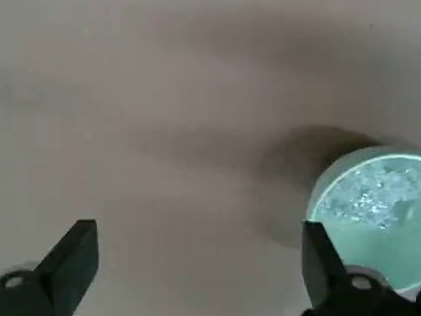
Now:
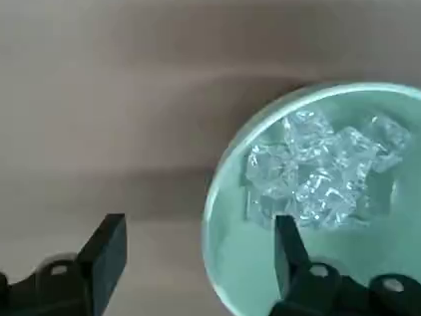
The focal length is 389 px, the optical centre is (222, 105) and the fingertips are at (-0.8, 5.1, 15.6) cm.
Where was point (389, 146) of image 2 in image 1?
[414, 190]
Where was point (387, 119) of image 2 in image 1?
[417, 175]
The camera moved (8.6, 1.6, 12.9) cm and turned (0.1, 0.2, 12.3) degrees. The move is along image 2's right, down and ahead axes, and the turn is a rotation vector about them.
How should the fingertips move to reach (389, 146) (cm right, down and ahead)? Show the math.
In image 1: (414, 190)
Lens distortion: small, but the shift is too small to rely on once the turn is undone
Depth ≈ 17.9 cm
Right of the camera = (x - centre x) · depth / focal length = (389 - 222) · 17.9 / 389 = 7.7 cm
Down from the camera = (y - centre y) · depth / focal length = (146 - 105) · 17.9 / 389 = 1.9 cm
From the fingertips = (right, down, depth) - fingertips = (7.7, 1.9, 17.9) - (-0.8, 5.1, 15.6) = (8.5, -3.2, 2.3) cm
If I closed now, would that point be between the fingertips? no
